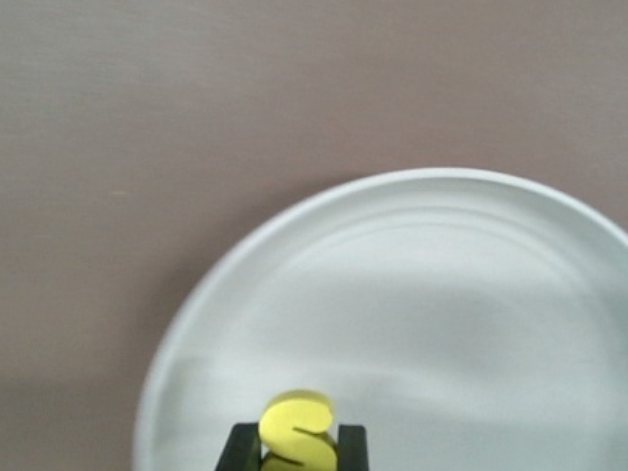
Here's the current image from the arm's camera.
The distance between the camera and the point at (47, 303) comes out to 8.5 inches.
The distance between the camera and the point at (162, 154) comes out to 8.3 inches.
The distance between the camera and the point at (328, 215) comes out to 7.8 inches.
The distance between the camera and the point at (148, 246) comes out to 8.4 inches.
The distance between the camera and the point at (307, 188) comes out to 8.4 inches.
